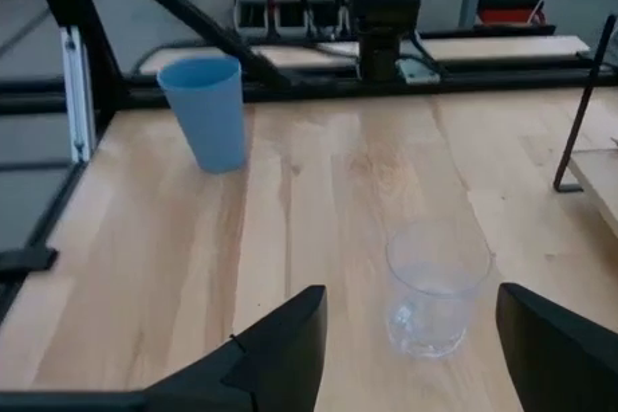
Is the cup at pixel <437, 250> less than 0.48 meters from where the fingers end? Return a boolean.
true
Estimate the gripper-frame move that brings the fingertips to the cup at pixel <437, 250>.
right 0.042 meters, down 0.078 meters, forward 0.211 meters
